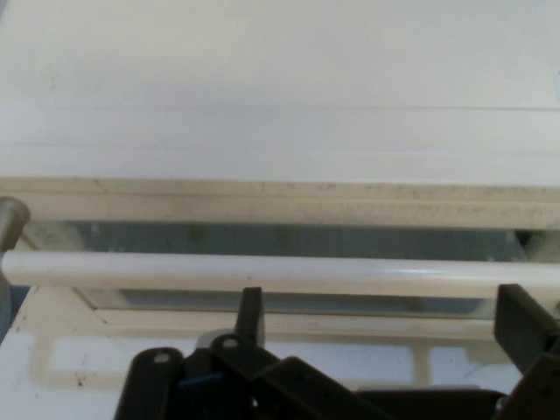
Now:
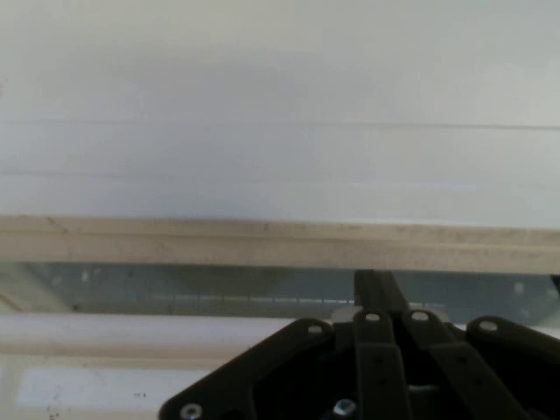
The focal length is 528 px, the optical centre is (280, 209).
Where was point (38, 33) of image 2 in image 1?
[81, 40]
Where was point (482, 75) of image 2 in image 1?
[439, 70]
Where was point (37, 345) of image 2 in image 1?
[86, 275]
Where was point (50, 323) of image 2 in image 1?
[96, 258]
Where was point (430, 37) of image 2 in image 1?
[398, 40]
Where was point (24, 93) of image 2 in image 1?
[71, 87]
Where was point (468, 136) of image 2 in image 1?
[425, 117]
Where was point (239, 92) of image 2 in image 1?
[242, 85]
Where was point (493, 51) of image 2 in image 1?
[448, 50]
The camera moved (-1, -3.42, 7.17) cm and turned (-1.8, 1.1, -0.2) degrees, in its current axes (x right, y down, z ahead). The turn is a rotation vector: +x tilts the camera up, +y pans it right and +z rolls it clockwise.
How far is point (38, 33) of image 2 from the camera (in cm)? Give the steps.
In image 1: (81, 40)
Lens distortion: small
Without the rotation = (81, 40) rotated by (1.8, -1.1, 0.2) degrees = (68, 19)
Disparity in x = 68 - 38 = 30 px
Pixels from centre = 68 - 280 = -212 px
Depth = (focal length * move right - pixels from centre * move ahead) / disparity = (528 * (-1) - (-212) * 7.17) / 30 = (-528 - (-1520.04)) / 30 = 992.04 / 30 = 33.1 cm
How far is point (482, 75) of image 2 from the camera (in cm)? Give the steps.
In image 1: (439, 70)
Lens distortion: small
Without the rotation = (439, 70) rotated by (1.8, -1.1, 0.2) degrees = (430, 53)
Disparity in x = 430 - 482 = -52 px
Pixels from centre = 430 - 280 = 150 px
Depth = (focal length * move right - pixels from centre * move ahead) / disparity = (528 * (-1) - 150 * 7.17) / (-52) = (-528 - 1075.5) / (-52) = -1603.5 / (-52) = 30.8 cm
